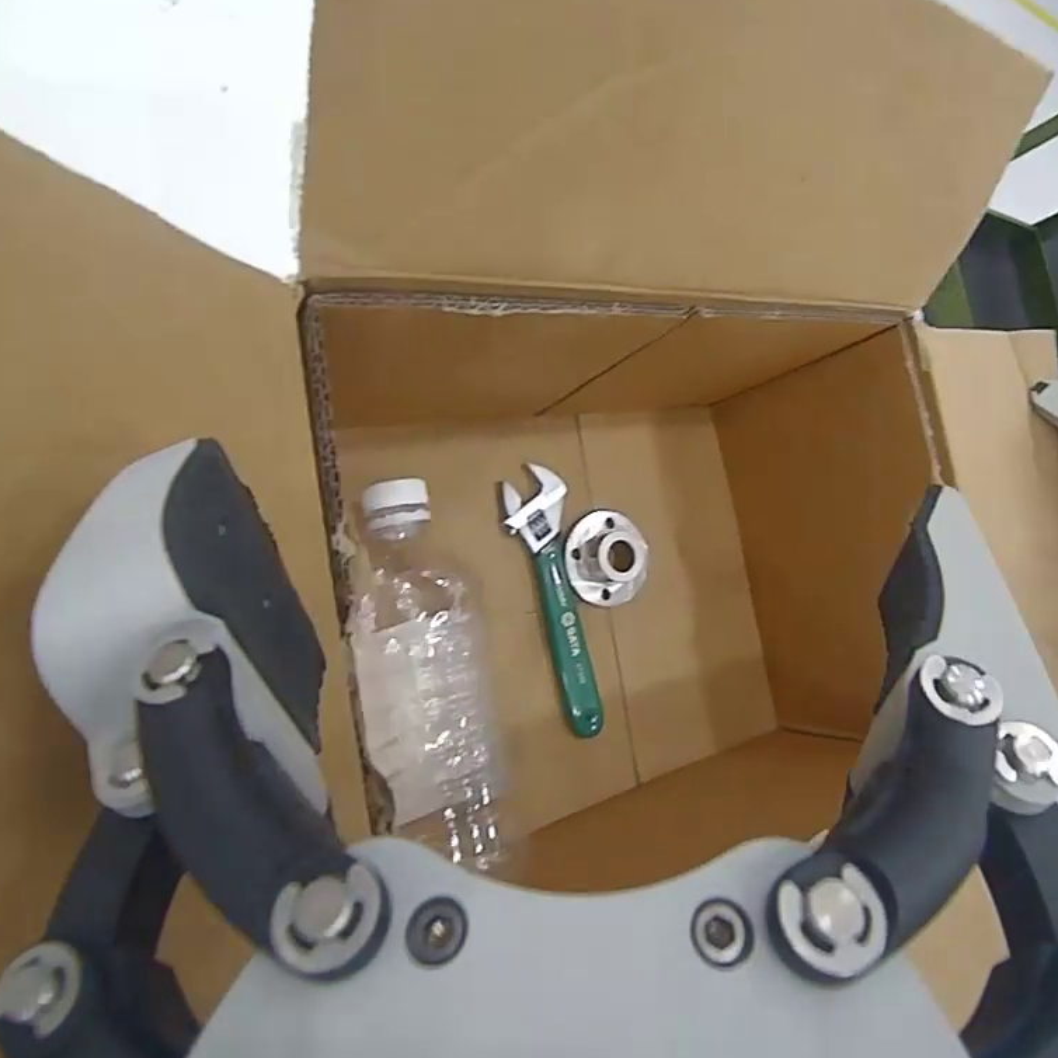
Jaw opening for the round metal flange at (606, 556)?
2.0 inches
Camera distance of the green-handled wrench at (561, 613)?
14.6 inches
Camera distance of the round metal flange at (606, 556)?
15.1 inches
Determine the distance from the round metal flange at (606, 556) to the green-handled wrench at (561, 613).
1.6 inches
